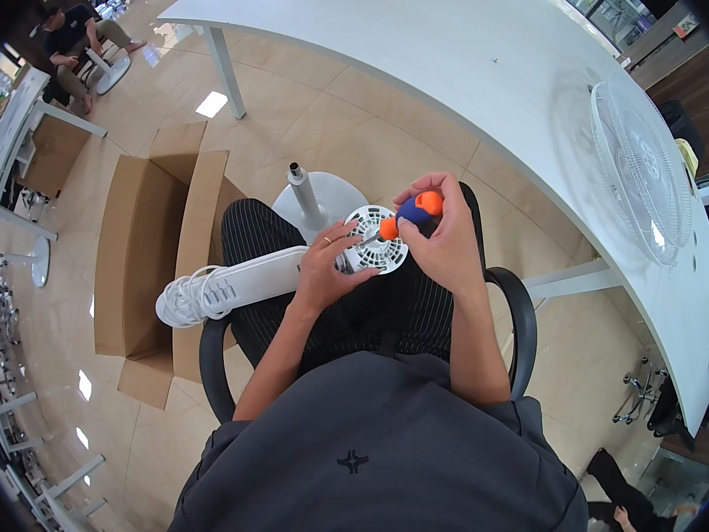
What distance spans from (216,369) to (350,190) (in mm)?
858

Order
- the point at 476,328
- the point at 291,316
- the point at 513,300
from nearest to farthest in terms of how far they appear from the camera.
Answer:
1. the point at 476,328
2. the point at 291,316
3. the point at 513,300

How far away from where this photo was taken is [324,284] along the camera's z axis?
0.38 metres

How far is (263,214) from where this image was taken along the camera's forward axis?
54.2 centimetres

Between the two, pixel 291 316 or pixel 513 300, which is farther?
pixel 513 300

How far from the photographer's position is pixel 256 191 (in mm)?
1053

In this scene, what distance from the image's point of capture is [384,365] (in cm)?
37.6

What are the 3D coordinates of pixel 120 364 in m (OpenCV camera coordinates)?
(-0.699, 0.291, 0.545)

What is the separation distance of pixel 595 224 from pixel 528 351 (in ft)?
0.91

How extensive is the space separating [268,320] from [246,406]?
0.16 m

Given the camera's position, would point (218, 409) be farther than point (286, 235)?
No

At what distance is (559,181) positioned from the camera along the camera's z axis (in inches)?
14.15

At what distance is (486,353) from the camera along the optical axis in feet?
0.96

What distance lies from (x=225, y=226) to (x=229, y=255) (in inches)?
2.76

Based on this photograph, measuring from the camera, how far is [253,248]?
0.50m

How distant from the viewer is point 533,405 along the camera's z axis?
11.44 inches

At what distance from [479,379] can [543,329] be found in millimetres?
1210

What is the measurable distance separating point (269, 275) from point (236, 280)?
0.06 metres

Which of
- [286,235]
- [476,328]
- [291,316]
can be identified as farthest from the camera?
[286,235]

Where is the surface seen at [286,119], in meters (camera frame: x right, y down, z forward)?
(-0.338, -0.727, 1.185)

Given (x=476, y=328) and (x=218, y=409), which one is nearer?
(x=476, y=328)

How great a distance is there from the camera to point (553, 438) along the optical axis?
3.503 ft

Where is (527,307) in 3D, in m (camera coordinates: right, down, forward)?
(0.325, 0.078, 0.436)
